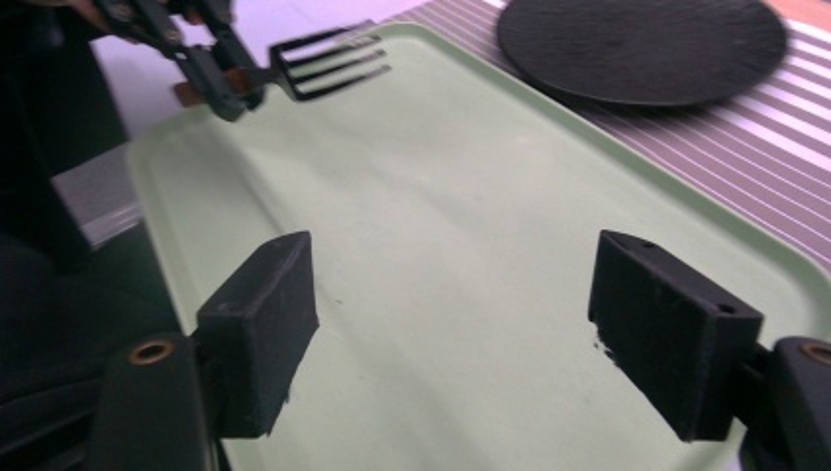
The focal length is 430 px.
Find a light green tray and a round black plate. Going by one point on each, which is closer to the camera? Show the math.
Light green tray: pixel (453, 187), depth ≈ 27.0 cm
Round black plate: pixel (655, 53), depth ≈ 32.6 cm
Depths: 27.0 < 32.6
Closer: light green tray
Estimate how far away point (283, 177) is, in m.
0.29
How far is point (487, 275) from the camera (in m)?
0.23
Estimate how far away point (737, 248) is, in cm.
21.9
